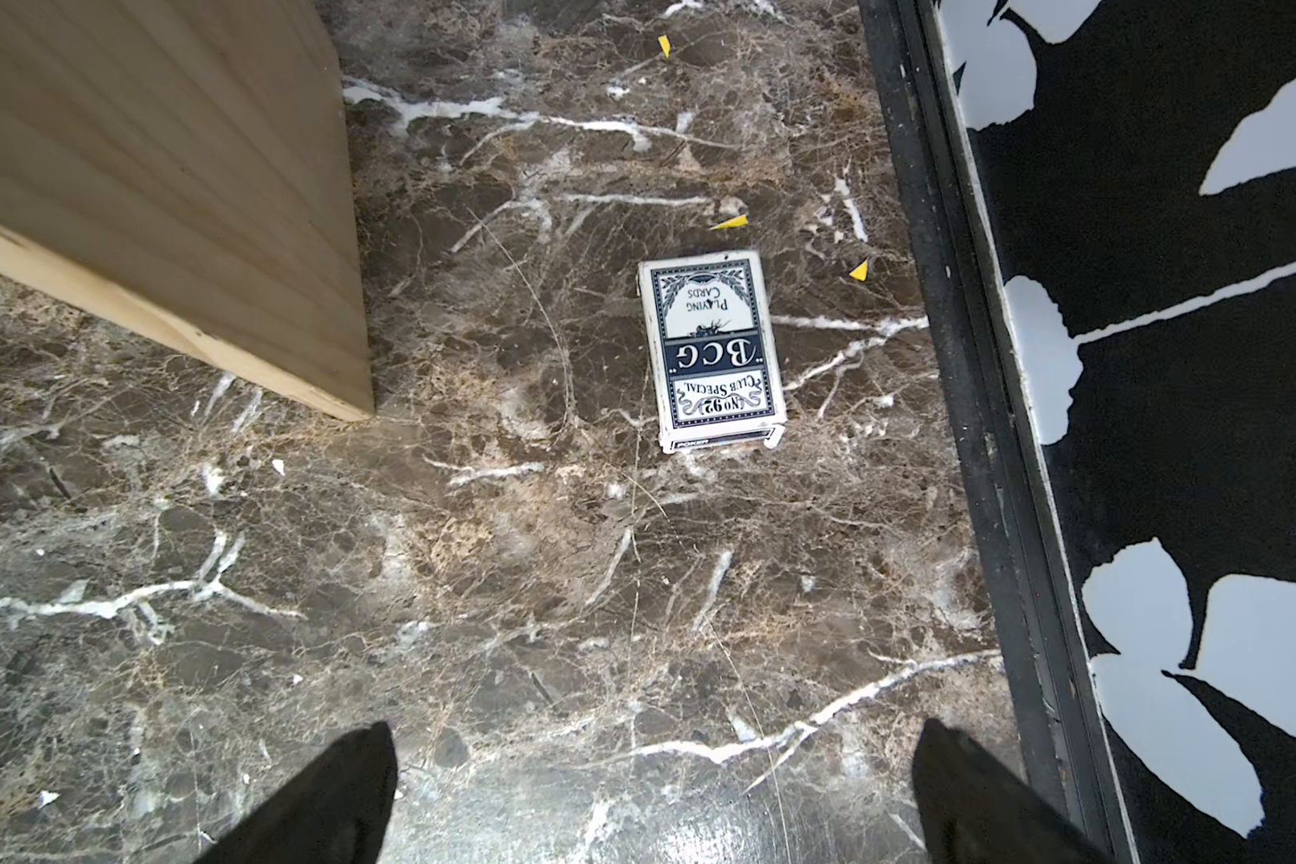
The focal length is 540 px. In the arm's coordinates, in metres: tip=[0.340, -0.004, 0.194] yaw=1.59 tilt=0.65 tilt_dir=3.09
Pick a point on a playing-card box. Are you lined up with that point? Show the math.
Playing-card box: at (706, 295)
Where the gripper would land if lowered straight down: (629, 620)
Offset right in the picture ~ 0.038 m
Offset up in the picture ~ 0.155 m
Picture right, in the arm's axes = (cos(yaw), sin(yaw)) = (cos(1.59), sin(1.59)) = (-0.019, 1.000)
Picture up, in the arm's axes = (-sin(yaw), cos(yaw)) = (-1.000, -0.019)
Move = offset right * picture right + offset up * picture up = 0.038 * (-0.019, 1.000) + 0.155 * (-1.000, -0.019) = (-0.156, 0.035) m
Goal = tip + move = (0.340, -0.004) + (-0.156, 0.035) = (0.184, 0.031) m
Length of the move = sqrt((-0.156)**2 + 0.035**2) = 0.160 m
Lined up (within 0.02 m)? 0.160 >= 0.02, so no
